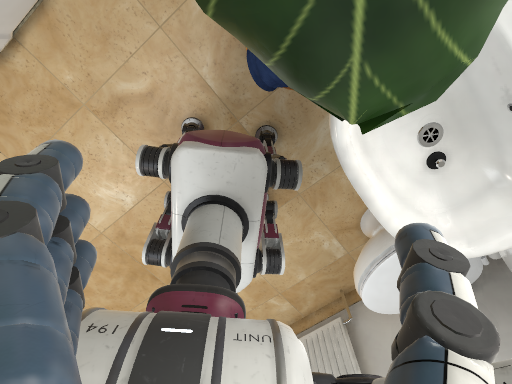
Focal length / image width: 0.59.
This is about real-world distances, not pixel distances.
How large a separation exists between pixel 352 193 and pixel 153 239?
3.092 feet

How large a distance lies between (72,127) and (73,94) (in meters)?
0.14

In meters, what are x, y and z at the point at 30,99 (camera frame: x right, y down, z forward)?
(-0.935, -0.383, 1.276)

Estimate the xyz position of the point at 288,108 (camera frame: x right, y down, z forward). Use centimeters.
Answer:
(13.8, -35.5, 130.8)

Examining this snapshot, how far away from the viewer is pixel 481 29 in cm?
9.9

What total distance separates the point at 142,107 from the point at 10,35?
49.8 centimetres

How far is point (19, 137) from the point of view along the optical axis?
134.7 cm

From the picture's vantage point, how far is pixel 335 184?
4.828 ft

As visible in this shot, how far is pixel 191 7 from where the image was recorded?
1138 mm

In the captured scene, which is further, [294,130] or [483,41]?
[294,130]

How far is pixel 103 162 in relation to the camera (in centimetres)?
140.4

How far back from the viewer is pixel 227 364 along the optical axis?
32.0 centimetres

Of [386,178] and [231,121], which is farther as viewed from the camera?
[231,121]

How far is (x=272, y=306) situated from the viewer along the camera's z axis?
5.987ft

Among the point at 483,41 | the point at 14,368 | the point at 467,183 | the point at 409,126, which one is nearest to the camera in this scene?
the point at 14,368

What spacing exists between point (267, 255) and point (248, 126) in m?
0.58

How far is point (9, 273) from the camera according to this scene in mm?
53

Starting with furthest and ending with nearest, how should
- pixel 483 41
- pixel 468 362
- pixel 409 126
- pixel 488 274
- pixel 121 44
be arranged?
pixel 488 274 → pixel 121 44 → pixel 409 126 → pixel 483 41 → pixel 468 362

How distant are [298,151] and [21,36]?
1181 millimetres

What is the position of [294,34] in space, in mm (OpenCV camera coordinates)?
(12, -49, 95)

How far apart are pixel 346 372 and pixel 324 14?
1.60m

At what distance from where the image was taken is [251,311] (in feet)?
6.04
